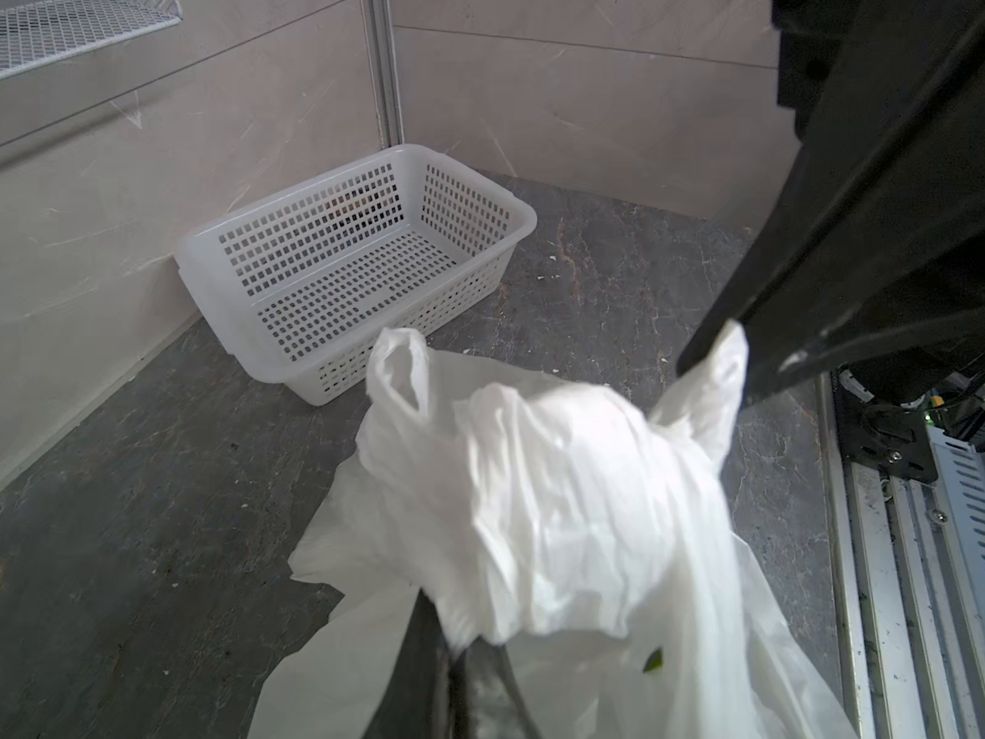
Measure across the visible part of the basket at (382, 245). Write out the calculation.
Actual size ≈ 34.9 cm
Edge pixels: (221, 343), (479, 173)
Size in the image = √((479 − 221)² + (343 − 173)²) = 309 px
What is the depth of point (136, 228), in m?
0.462
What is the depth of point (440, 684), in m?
0.062
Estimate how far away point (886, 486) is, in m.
0.381
